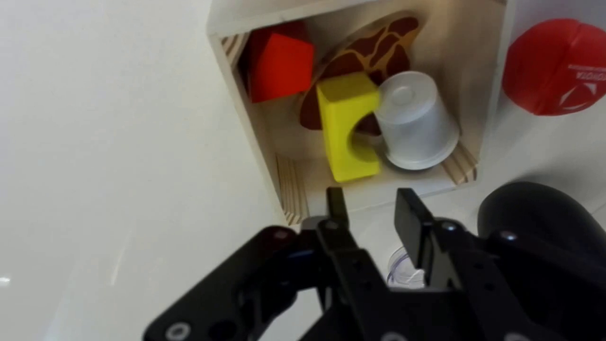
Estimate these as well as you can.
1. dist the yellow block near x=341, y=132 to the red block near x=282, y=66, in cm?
5.5cm
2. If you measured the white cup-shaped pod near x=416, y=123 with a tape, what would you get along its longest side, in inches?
2.4in
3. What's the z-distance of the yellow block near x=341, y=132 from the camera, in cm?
20.5cm
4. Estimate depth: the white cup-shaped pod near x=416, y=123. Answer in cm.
19.6cm
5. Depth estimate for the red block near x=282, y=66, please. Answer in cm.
17.2cm
